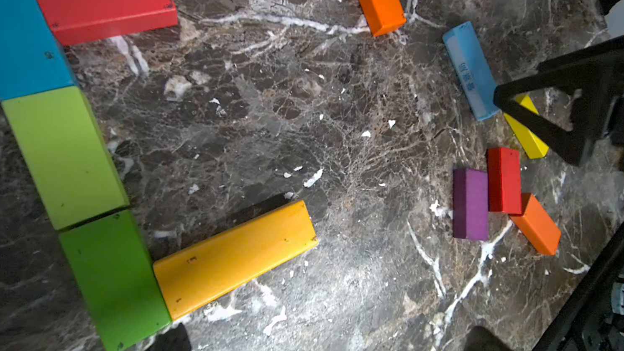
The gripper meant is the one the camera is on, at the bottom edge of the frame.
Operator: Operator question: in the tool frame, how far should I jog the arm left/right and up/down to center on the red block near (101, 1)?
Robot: left 115 mm; up 99 mm
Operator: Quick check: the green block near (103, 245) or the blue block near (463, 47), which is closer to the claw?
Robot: the green block
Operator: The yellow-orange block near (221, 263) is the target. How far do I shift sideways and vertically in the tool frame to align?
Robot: left 56 mm; down 22 mm
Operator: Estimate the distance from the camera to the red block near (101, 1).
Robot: 147 mm
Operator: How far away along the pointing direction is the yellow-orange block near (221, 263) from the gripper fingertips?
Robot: 59 mm
